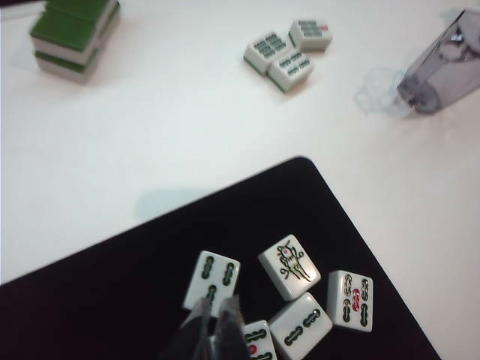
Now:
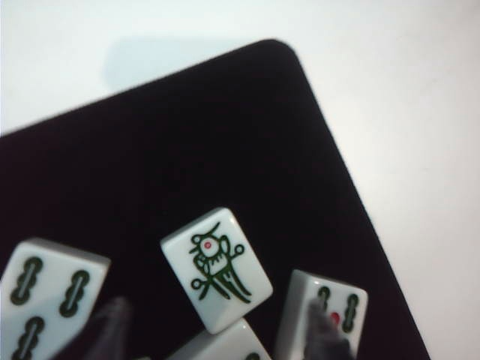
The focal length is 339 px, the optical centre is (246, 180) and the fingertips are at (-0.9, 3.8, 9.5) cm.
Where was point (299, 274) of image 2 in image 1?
[333, 272]
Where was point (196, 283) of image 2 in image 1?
[282, 270]
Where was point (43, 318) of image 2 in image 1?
[215, 285]
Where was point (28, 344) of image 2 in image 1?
[210, 298]
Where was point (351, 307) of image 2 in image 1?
[364, 286]
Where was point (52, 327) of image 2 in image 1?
[219, 290]
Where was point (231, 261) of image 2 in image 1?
[298, 260]
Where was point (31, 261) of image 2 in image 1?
[208, 258]
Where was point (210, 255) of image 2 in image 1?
[287, 256]
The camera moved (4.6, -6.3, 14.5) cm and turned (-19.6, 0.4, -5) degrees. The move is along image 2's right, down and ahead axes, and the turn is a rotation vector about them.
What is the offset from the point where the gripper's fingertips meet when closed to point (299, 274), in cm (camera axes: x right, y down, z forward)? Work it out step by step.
In image 1: (333, 272)
Lens distortion: small
Without the rotation = (333, 272) rotated by (19.6, -0.4, 5) degrees = (324, 161)
Shift in y = 161 − 274 = -113 px
Pixels from centre = 161 − 180 = -19 px
Depth = (focal length × move down − pixels from centre × move ahead) ÷ shift = (339 × (-6.3) − (-19) × 14.5) ÷ (-113) = (-2135.7 − (-275.5)) ÷ (-113) = -1860.2 ÷ (-113) = 16.5 cm
Right of the camera = (x − centre x) × depth ÷ focal length = (299 − 246) × 16.5 ÷ 339 = 2.6 cm
Down from the camera = (y − centre y) × depth ÷ focal length = (274 − 180) × 16.5 ÷ 339 = 4.6 cm
From the fingertips = (right, down, depth) − fingertips = (2.6, 4.6, 16.5) − (-0.9, 3.8, 9.5) = (3.5, 0.8, 7.0) cm
Between the fingers? no
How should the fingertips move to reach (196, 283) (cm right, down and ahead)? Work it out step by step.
In image 1: (282, 270)
Lens distortion: small
Without the rotation = (282, 270) rotated by (19.6, -0.4, 5) degrees = (276, 155)
Shift in y = 155 − 283 = -128 px
Pixels from centre = 155 − 180 = -25 px
Depth = (focal length × move down − pixels from centre × move ahead) ÷ shift = (339 × (-6.3) − (-25) × 14.5) ÷ (-128) = (-2135.7 − (-362.5)) ÷ (-128) = -1773.2 ÷ (-128) = 13.9 cm
Right of the camera = (x − centre x) × depth ÷ focal length = (196 − 246) × 13.9 ÷ 339 = -2.1 cm
Down from the camera = (y − centre y) × depth ÷ focal length = (283 − 180) × 13.9 ÷ 339 = 4.2 cm
From the fingertips = (right, down, depth) − fingertips = (-2.1, 4.2, 13.9) − (-0.9, 3.8, 9.5) = (-1.2, 0.4, 4.4) cm
Between the fingers? no
